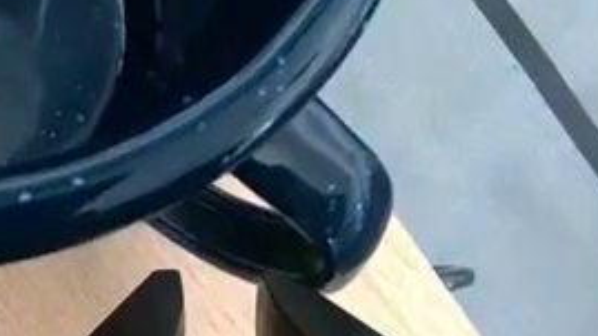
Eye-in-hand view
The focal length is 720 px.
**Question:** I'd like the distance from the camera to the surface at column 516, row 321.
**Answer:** Approx. 145.4 cm.

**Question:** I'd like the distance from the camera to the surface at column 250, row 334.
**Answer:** Approx. 15.2 cm.

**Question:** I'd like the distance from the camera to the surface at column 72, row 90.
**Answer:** Approx. 14.0 cm.

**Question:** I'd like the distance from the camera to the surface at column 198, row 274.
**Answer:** Approx. 14.9 cm.

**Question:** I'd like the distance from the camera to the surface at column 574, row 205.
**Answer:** Approx. 156.2 cm.

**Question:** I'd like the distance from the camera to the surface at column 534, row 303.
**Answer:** Approx. 147.8 cm.

